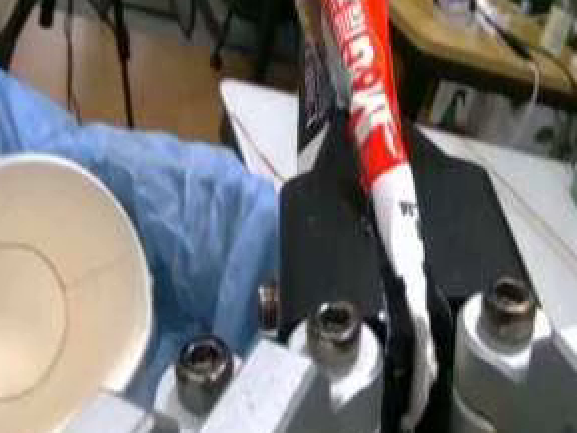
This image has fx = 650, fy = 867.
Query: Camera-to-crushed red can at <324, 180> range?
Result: no crushed red can in view
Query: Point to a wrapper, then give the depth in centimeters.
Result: <346, 44>, 11.4 cm
